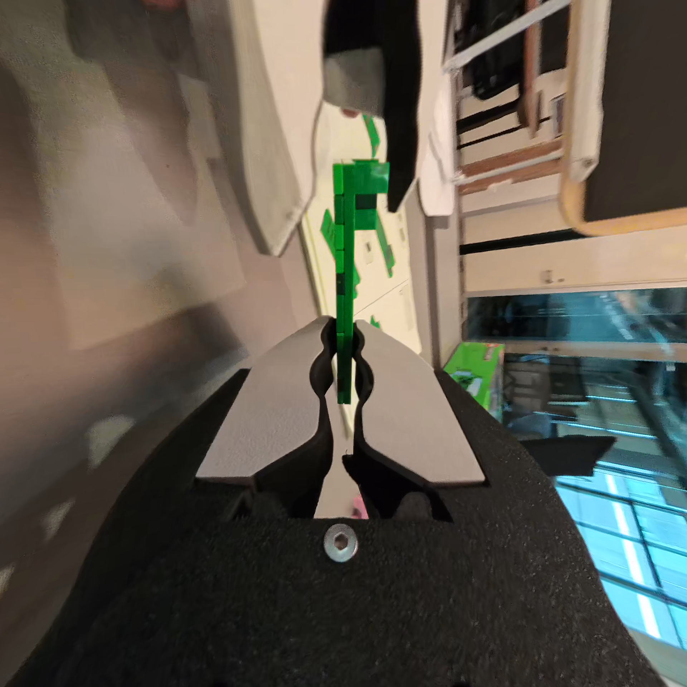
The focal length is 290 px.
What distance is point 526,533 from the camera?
54 millimetres

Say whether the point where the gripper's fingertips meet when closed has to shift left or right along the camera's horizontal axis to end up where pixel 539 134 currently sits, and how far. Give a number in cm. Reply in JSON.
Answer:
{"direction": "right", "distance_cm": 187.3}

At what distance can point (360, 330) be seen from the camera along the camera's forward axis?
0.380 feet

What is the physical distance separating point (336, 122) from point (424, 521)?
0.744 ft

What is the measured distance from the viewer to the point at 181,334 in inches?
4.98

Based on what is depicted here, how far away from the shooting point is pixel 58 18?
0.299 feet

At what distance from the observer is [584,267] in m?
3.018

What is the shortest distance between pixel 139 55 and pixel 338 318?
12.5 cm

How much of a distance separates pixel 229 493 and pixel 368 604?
33 mm

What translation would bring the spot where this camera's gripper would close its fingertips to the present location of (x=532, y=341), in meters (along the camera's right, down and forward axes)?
(2.272, -0.014, 3.320)

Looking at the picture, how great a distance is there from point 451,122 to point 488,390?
1.364 feet

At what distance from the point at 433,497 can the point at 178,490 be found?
0.054 metres

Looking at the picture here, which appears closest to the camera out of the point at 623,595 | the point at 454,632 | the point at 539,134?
the point at 454,632

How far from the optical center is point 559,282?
124.91 inches

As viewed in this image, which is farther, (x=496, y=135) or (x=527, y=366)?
(x=527, y=366)

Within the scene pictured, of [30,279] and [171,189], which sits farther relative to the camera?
[171,189]

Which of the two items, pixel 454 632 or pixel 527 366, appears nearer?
pixel 454 632

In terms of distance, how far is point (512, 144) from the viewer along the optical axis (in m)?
2.964

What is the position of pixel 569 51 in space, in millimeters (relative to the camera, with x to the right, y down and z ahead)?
(231, -299, 294)

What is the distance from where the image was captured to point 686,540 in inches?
147.19

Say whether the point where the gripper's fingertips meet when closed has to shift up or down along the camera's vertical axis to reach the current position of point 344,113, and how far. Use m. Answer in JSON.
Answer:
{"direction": "up", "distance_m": 0.145}

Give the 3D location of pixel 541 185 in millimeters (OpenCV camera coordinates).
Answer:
(2018, -1613, 2942)

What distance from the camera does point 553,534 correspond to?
0.178ft

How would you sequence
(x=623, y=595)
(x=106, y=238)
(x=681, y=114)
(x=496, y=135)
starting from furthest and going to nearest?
(x=623, y=595) → (x=496, y=135) → (x=681, y=114) → (x=106, y=238)

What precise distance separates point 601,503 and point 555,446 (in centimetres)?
534.5

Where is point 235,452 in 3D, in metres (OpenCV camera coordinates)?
(-0.026, 0.026, 0.069)

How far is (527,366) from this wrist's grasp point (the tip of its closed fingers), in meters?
4.065
